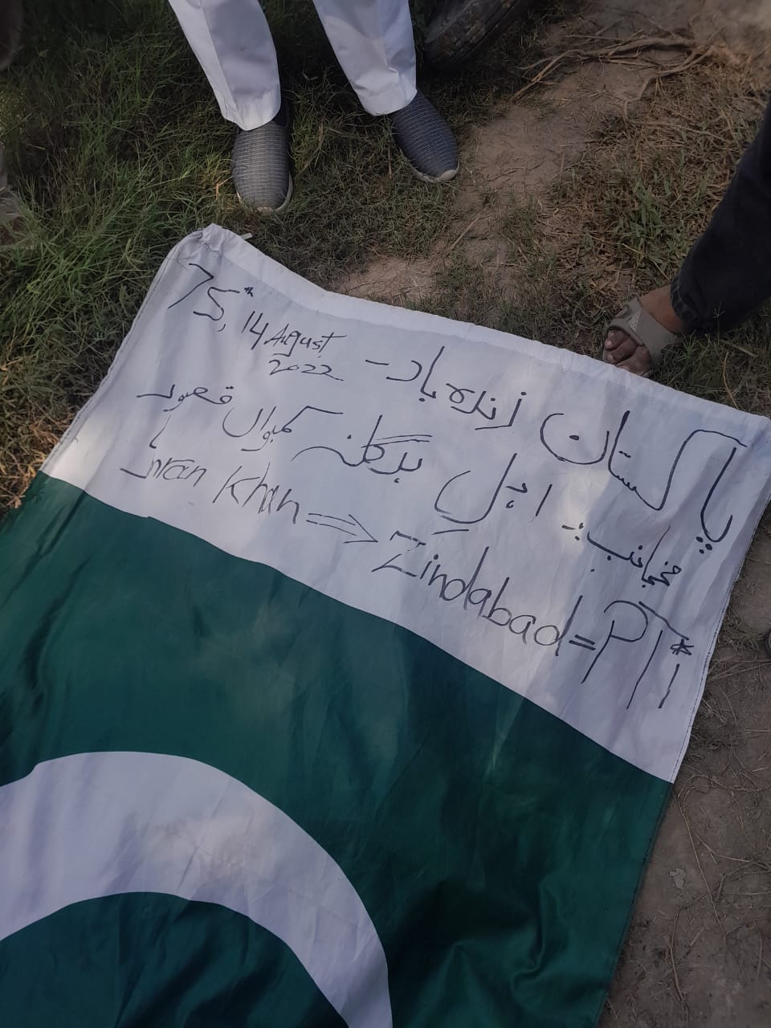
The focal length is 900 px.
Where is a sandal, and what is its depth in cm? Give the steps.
Location: (642, 331)
Endpoints: (624, 307), (660, 360)
Size in pixels = sqrt((660 - 624)**2 + (360 - 307)**2) = 64 px
Actual size ~ 9.6 cm
Depth = focal length * actual size / size in pixels = 900 * 9.6 / 64 = 135.0 cm
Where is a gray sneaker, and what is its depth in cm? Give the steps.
Location: (263, 165)
Endpoints: (260, 210), (282, 104)
Size in pixels = sqrt((282 - 260)**2 + (210 - 104)**2) = 108 px
Actual size ~ 18.7 cm
Depth = focal length * actual size / size in pixels = 900 * 18.7 / 108 = 155.8 cm
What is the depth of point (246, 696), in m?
1.14
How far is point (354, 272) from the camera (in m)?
1.54
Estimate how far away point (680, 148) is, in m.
1.54
